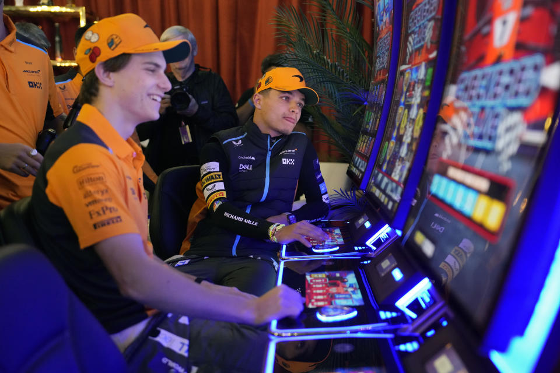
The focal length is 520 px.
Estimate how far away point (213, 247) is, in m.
1.71
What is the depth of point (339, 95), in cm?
224.2
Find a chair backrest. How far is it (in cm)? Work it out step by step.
Pixel: (172, 208)
Endpoints: (160, 257), (182, 166)
Apparent span = √((182 − 160)² + (257 − 166)²) = 94 px
Real span ≈ 32.0 cm
Distance = focal length × real span / apparent span = 520 × 32.0 / 94 = 177.0 cm
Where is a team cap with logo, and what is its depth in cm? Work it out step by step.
Pixel: (125, 42)
Endpoints: (79, 43), (188, 41)
Apparent span = √((188 − 79)² + (43 − 41)²) = 109 px
Real span ≈ 25.6 cm
Distance = focal length × real span / apparent span = 520 × 25.6 / 109 = 122.1 cm
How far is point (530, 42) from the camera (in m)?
0.89
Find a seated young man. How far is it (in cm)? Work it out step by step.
Pixel: (258, 189)
Endpoints: (228, 285), (295, 69)
Apparent span = √((295 − 228)² + (285 − 69)²) = 226 px
Real span ≈ 80.7 cm
Distance = focal length × real span / apparent span = 520 × 80.7 / 226 = 185.7 cm
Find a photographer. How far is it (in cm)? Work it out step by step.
Pixel: (186, 111)
Endpoints: (172, 166), (193, 36)
Apparent span = √((193 − 172)² + (166 − 36)²) = 132 px
Real span ≈ 65.4 cm
Distance = focal length × real span / apparent span = 520 × 65.4 / 132 = 257.6 cm
